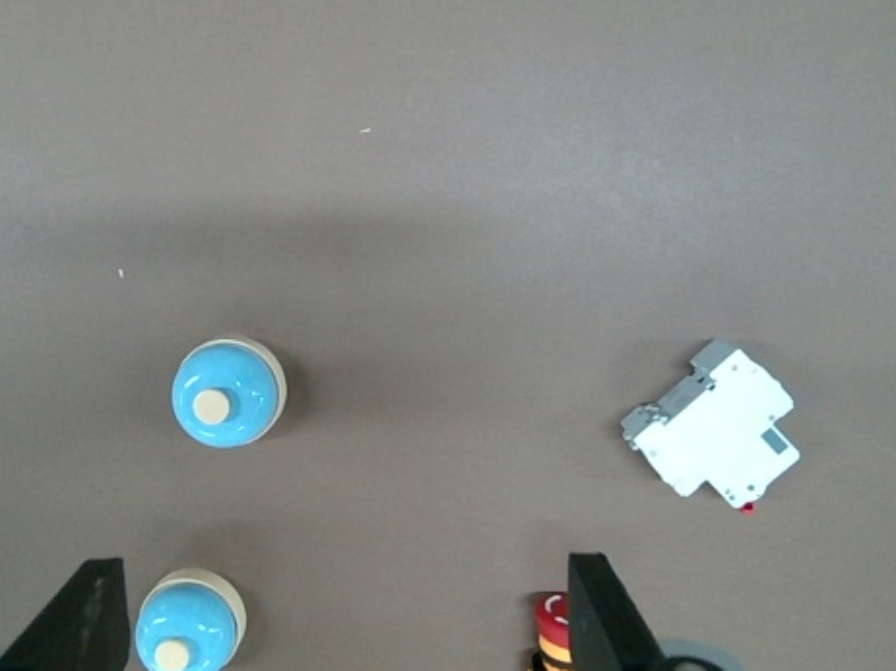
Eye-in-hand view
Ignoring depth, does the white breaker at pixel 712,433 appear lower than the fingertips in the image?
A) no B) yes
A) no
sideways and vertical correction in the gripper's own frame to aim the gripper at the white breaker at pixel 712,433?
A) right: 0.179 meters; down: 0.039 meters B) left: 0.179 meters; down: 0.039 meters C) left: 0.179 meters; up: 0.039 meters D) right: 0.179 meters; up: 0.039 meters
A) right: 0.179 meters; down: 0.039 meters
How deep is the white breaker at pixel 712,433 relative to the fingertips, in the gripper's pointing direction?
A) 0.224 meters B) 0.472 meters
A) 0.224 meters
